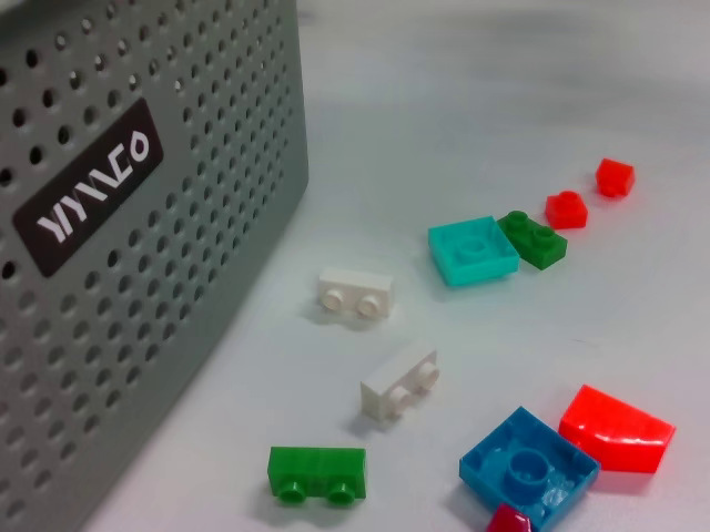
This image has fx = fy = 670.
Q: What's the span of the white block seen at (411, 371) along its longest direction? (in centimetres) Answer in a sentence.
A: It's about 3.5 cm long.
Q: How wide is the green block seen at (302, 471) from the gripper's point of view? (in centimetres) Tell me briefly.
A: About 1.6 cm.
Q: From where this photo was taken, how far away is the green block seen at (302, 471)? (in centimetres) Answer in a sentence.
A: The depth is 21.7 cm.
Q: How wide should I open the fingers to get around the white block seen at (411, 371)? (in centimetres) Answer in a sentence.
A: It measures about 1.5 cm.
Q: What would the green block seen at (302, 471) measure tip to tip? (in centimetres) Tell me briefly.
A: Approximately 3.1 cm.
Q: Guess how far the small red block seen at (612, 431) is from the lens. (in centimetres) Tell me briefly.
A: Roughly 22.2 cm from the viewpoint.
